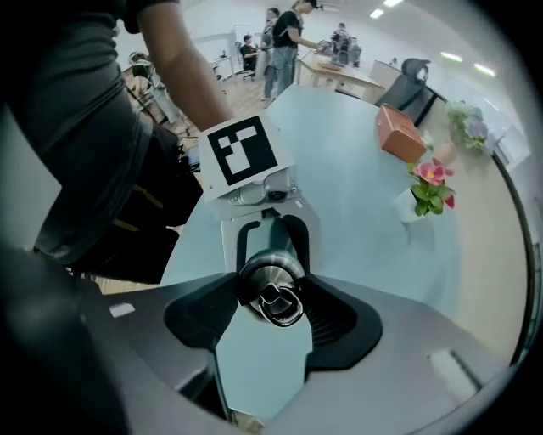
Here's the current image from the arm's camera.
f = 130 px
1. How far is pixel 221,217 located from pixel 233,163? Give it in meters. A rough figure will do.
Roughly 0.06 m in a straight line.
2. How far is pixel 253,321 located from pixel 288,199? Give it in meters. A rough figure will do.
Roughly 0.22 m in a straight line.
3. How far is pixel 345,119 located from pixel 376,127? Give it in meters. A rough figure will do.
Roughly 0.15 m in a straight line.
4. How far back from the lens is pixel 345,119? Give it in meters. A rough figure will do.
Maybe 0.39 m.
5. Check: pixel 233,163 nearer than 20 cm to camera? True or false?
true
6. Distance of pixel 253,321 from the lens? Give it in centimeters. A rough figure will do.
Roughly 19 cm.
